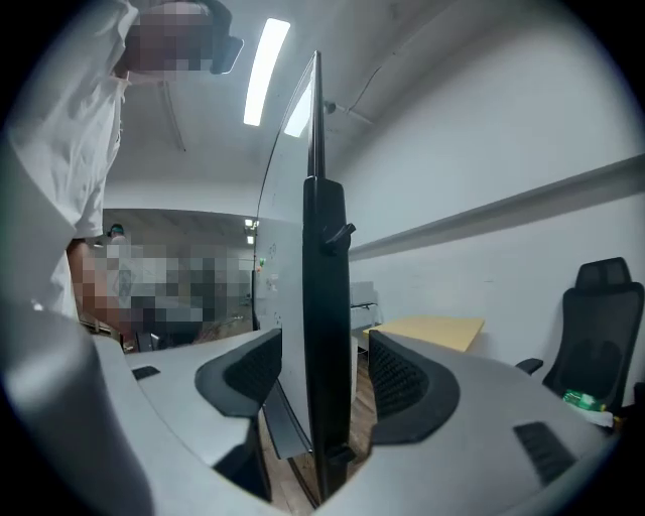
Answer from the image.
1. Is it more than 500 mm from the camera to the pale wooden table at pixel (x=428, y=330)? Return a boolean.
True
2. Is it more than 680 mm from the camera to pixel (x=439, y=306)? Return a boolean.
True
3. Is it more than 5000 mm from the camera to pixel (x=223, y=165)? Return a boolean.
False
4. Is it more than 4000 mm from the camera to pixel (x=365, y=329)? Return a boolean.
False
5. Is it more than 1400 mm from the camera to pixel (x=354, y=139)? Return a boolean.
True
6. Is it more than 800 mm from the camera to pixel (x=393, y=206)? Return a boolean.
True
